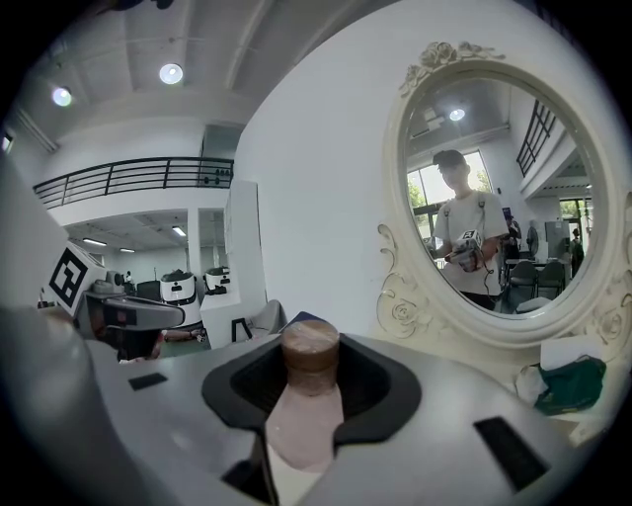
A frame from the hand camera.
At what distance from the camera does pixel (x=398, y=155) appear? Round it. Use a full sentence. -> From where the picture was taken, pixel (x=398, y=155) is about 0.3 m away.
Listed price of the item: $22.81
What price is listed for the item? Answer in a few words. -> $22.81
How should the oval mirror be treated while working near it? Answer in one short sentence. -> Move slowly near it and avoid knocking the glass or the ornate frame.
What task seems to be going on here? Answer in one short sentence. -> A hand-held gripper seems to be holding a small item with a brown top and a pale pink lower part in front of a mirror.
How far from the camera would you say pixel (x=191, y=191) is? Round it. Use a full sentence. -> From the viewpoint of this photo, pixel (x=191, y=191) is 2.4 m away.
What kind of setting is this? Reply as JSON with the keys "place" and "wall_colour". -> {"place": "indoor room with an upper-level railing", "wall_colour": "white"}
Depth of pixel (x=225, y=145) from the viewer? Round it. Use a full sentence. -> In camera coordinates, pixel (x=225, y=145) has a depth of 3.0 m.
